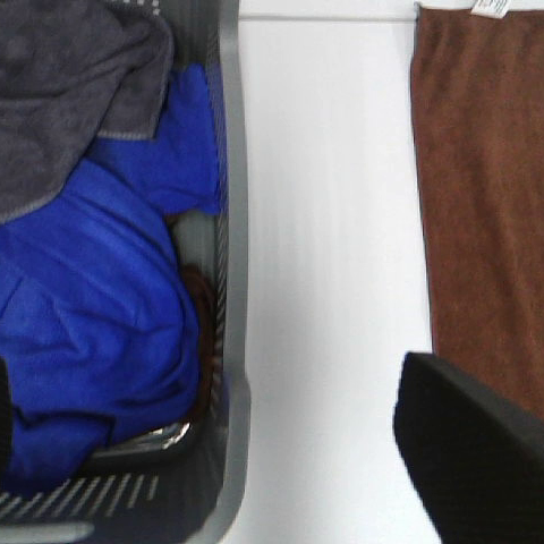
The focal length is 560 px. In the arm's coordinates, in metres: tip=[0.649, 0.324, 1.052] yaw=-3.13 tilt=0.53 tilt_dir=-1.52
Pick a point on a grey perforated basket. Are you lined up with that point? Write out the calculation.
Grey perforated basket: pixel (168, 486)
Going straight down, the gripper lands at: (203, 356)
Error right in the image ≈ -0.020 m
Error up in the image ≈ -0.072 m
Image right, in the arm's axes = (cos(yaw), sin(yaw)) = (cos(-3.13), sin(-3.13)) = (-1.000, -0.012)
Image up, in the arm's axes = (-sin(yaw), cos(yaw)) = (0.012, -1.000)
Move = error right × image right + error up × image up = -0.020 × (-1.000, -0.012) + (-0.072) × (0.012, -1.000) = (0.019, 0.072) m
Target = tip + move = (0.649, 0.324) + (0.019, 0.072) = (0.668, 0.396) m
Length of the move = √(0.019² + 0.072²) = 0.074 m
Lined up (within 0.02 m)? 0.074 ≥ 0.02, so no
